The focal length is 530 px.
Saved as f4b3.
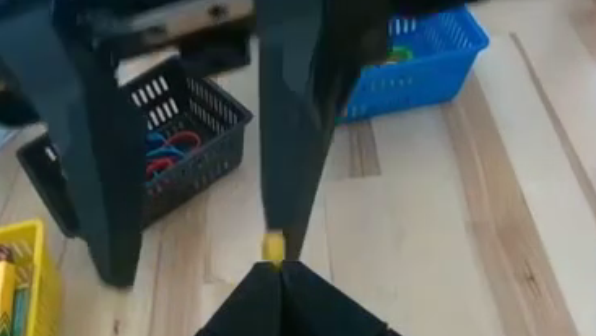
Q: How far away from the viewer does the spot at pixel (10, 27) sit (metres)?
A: ~0.136 meters
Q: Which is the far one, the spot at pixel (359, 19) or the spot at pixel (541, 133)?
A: The spot at pixel (541, 133)
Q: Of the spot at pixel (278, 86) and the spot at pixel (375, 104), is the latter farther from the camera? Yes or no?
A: Yes
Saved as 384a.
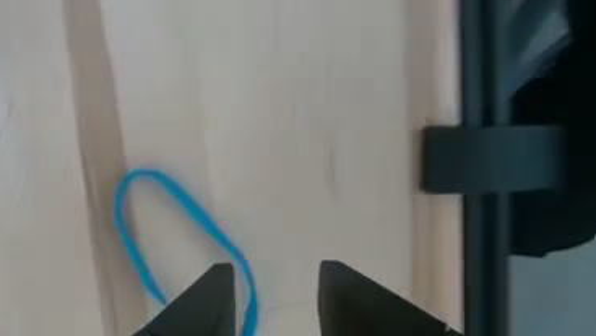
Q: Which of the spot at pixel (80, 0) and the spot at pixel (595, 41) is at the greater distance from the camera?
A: The spot at pixel (595, 41)
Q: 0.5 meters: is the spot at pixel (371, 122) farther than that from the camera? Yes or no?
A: No
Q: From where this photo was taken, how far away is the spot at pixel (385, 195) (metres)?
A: ~0.212 meters
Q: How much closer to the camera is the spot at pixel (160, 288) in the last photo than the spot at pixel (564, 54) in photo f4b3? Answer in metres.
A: 0.273 meters
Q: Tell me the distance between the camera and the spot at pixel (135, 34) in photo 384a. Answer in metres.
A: ~0.178 meters
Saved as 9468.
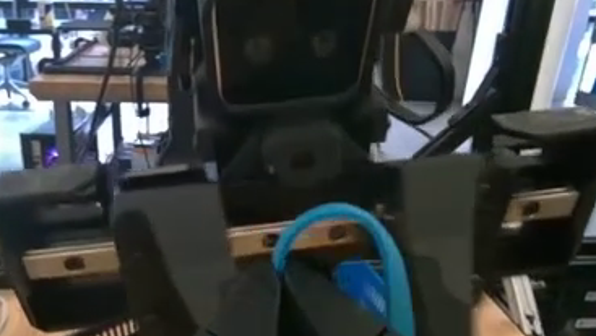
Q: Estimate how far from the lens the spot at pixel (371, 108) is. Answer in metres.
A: ~0.171 meters
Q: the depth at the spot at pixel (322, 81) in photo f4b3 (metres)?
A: ~0.132 meters
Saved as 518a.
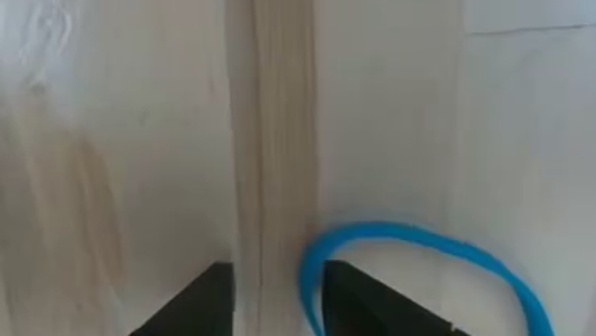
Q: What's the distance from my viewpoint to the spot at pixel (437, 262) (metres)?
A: ~0.120 meters
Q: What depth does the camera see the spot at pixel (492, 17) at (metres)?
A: ~0.107 meters
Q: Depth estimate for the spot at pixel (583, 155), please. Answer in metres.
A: ~0.121 meters
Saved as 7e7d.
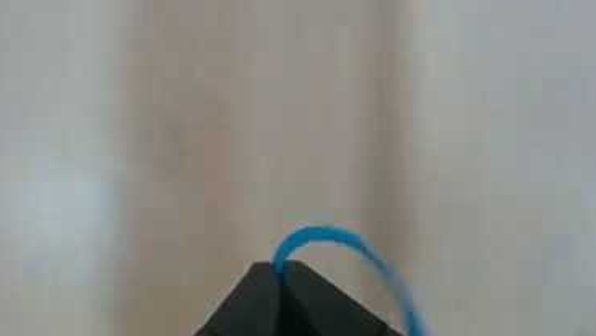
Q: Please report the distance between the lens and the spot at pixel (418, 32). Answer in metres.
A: ~0.210 meters
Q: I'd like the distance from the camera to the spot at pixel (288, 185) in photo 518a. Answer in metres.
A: ~0.107 meters
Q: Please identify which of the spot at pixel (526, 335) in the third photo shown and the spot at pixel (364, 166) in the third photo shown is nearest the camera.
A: The spot at pixel (364, 166) in the third photo shown
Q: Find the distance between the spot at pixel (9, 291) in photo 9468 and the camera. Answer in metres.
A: ~0.564 meters
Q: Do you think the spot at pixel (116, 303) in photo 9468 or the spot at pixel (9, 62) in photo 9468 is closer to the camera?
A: The spot at pixel (116, 303) in photo 9468
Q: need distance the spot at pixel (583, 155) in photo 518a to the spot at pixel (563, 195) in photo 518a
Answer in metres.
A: ~0.010 meters
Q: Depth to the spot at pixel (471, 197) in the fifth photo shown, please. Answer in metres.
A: ~0.206 meters
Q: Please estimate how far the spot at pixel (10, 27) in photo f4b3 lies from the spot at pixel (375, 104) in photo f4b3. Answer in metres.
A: ~0.319 meters
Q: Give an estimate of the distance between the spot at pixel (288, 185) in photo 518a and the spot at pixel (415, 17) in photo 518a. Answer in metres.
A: ~0.040 meters
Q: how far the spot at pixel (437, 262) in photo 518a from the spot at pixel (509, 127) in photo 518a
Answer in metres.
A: ~0.032 meters
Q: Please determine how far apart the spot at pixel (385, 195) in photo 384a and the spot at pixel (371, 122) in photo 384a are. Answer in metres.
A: ~0.029 meters
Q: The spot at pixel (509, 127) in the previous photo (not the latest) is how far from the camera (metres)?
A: ~0.115 meters
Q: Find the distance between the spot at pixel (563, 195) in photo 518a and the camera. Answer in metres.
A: ~0.123 meters
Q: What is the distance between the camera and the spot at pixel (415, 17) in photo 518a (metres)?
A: ~0.103 meters
